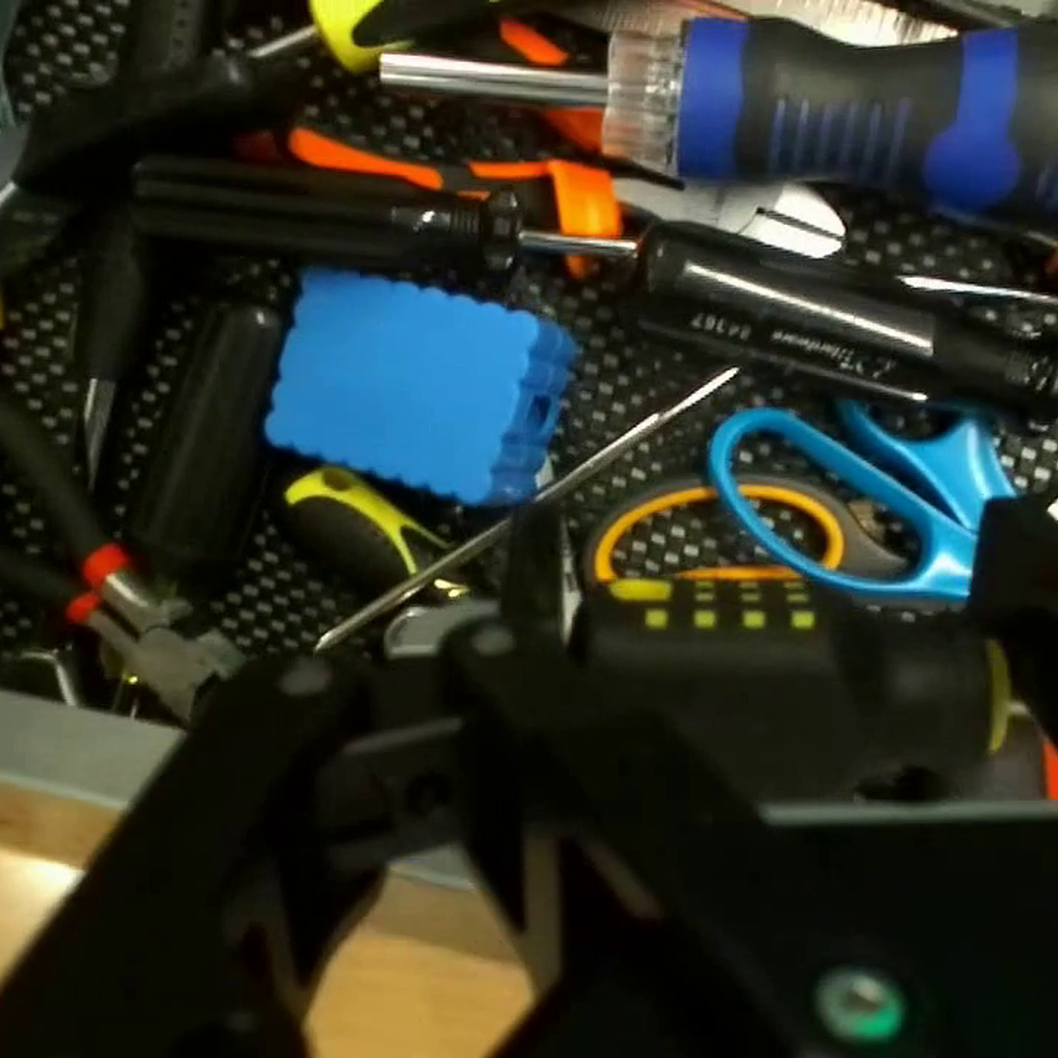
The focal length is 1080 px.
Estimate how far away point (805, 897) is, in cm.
7.6
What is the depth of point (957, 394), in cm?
26.7
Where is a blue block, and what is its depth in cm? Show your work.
Position in the image: (425, 372)
Opposite edges: (285, 349), (556, 424)
Size in the image = sqrt((556 - 285)^2 + (424 - 349)^2) = 281 px
Actual size: about 7.4 cm
Depth = focal length * actual size / size in the image = 1080 * 7.4 / 281 = 28.4 cm
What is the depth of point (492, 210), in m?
0.272
